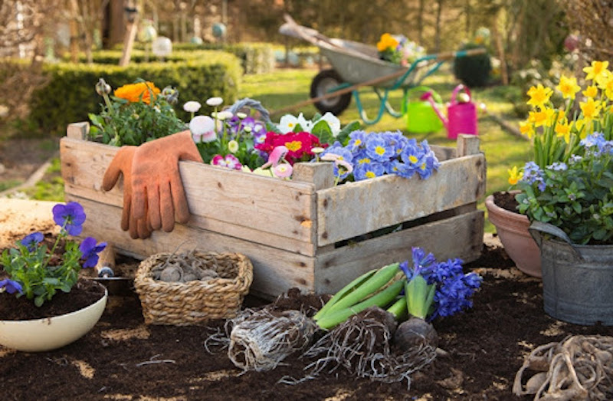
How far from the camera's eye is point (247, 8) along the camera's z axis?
17172 mm

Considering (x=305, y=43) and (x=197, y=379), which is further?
(x=305, y=43)

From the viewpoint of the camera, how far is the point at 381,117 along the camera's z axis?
8805 millimetres

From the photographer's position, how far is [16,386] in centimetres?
244

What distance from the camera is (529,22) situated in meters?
11.8

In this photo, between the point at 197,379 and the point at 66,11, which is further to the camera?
the point at 66,11

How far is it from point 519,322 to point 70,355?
1.60 m

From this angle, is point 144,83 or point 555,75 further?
point 555,75

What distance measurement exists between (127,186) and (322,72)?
6.04 meters

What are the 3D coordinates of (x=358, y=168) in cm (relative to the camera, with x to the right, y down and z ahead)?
(22, -13, 325)

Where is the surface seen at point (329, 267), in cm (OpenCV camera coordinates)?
(9, 26, 301)

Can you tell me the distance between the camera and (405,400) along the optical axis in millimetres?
2311

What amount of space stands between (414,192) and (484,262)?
0.63 metres

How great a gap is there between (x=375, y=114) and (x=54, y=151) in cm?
401

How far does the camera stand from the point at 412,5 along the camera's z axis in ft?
57.1

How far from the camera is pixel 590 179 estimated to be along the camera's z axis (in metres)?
2.87

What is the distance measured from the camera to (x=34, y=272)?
8.66 feet

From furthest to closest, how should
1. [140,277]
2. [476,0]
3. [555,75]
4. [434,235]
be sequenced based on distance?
1. [476,0]
2. [555,75]
3. [434,235]
4. [140,277]

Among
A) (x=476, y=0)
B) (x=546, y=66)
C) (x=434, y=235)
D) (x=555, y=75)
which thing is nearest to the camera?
(x=434, y=235)

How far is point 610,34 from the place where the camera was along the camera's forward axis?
434cm

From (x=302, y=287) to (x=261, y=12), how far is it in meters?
14.9

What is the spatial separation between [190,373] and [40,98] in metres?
6.16

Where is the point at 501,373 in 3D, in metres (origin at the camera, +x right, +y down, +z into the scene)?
(0.61, 0.54, 2.49)
